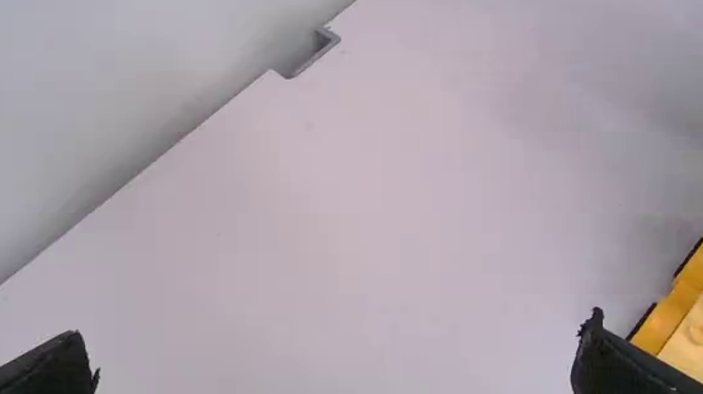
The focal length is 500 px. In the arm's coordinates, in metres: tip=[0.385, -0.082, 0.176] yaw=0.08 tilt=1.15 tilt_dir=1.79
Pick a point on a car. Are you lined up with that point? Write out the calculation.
Car: at (688, 307)
Where the gripper would land, going straight down: below the picture
Gap right in the picture ~ 0.127 m
Gap up in the picture ~ 0.066 m
Picture right, in the arm's axes = (cos(yaw), sin(yaw)) = (cos(0.08), sin(0.08)) = (0.997, 0.080)
Picture up, in the arm's axes = (-sin(yaw), cos(yaw)) = (-0.080, 0.997)
Move = gap right * picture right + gap up * picture up = 0.127 * (0.997, 0.080) + 0.066 * (-0.080, 0.997) = (0.121, 0.076) m
New position = tip + move = (0.385, -0.082) + (0.121, 0.076) = (0.506, -0.006) m
Distance to move = sqrt(0.121**2 + 0.076**2) = 0.143 m
Lined up (within 0.02 m)? 0.143 >= 0.02, so no
